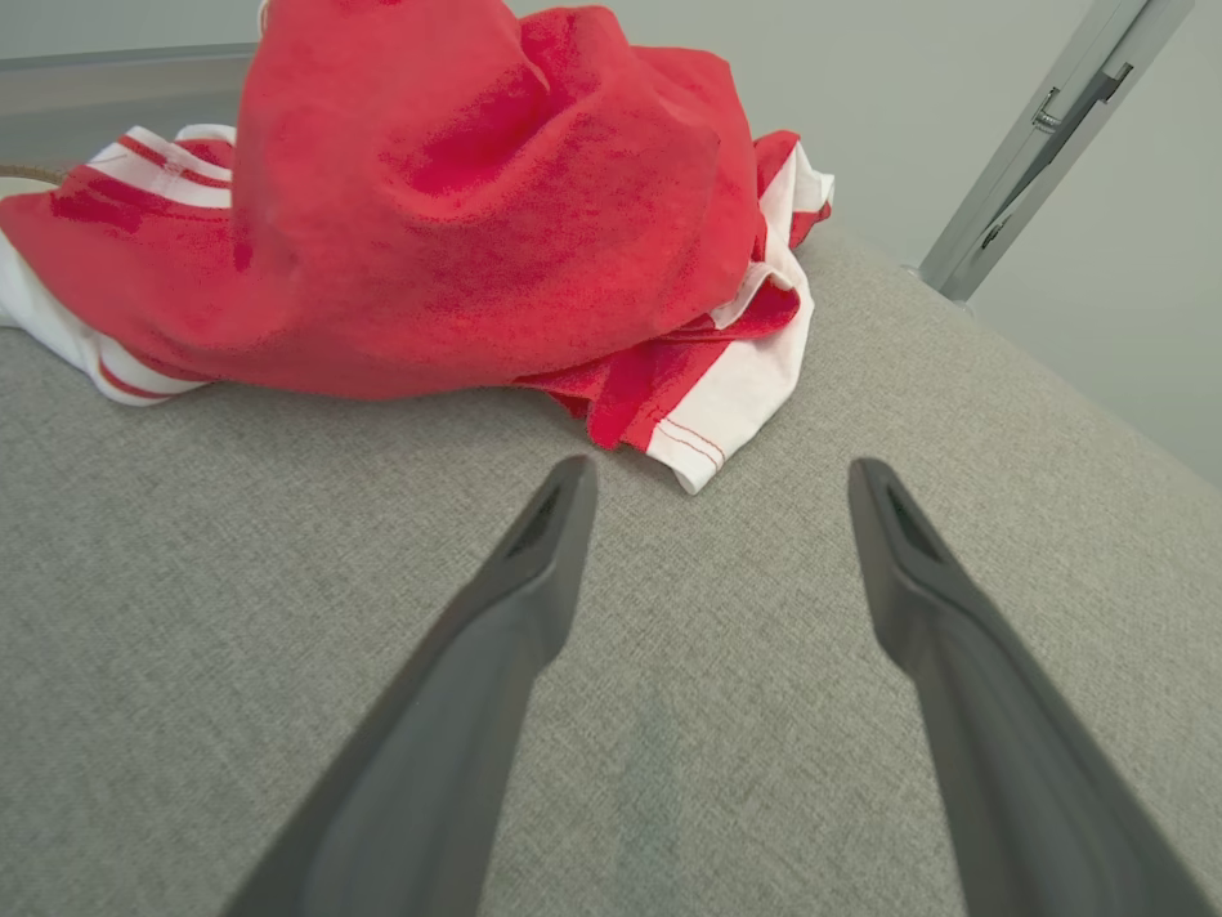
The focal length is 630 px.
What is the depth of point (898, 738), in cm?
16.0
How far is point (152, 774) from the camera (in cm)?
12.2
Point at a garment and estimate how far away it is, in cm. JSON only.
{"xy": [456, 206], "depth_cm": 13.7}
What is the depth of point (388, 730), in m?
0.060
